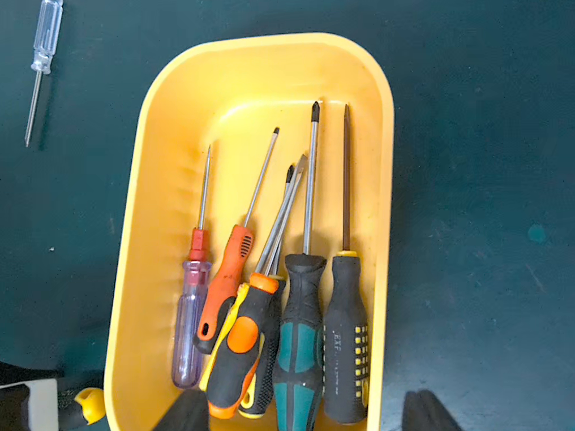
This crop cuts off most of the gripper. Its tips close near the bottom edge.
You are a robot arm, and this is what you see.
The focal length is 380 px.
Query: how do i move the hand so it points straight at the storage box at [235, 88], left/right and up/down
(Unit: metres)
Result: left by 0.047 and up by 0.030
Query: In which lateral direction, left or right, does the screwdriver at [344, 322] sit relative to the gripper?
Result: right
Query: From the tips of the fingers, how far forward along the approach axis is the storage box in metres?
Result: 0.234
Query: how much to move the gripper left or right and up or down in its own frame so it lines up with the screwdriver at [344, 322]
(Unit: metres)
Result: right by 0.029 and down by 0.082
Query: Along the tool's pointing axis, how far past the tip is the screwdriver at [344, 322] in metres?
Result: 0.121
